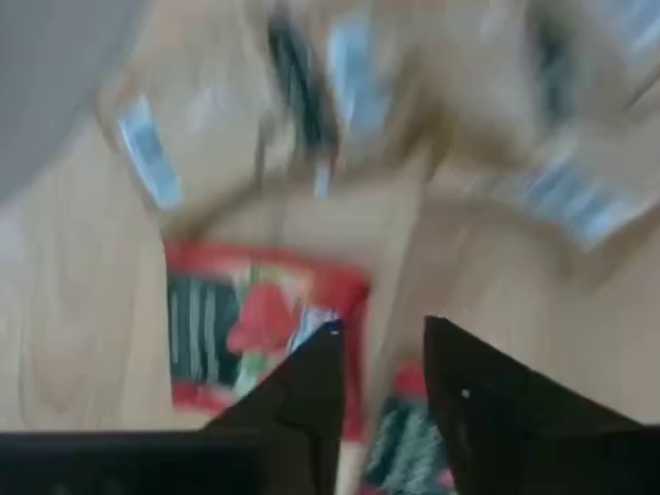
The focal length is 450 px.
[request] How far off is the surface at column 561, row 374 from whoever took this picture?
[reply] 0.142 m
[request] The surface at column 195, row 289 is further than the surface at column 219, row 39 by how much?
[reply] 0.029 m
[request] what depth is the red sachet located at column 252, row 323 at
[reply] 0.159 m
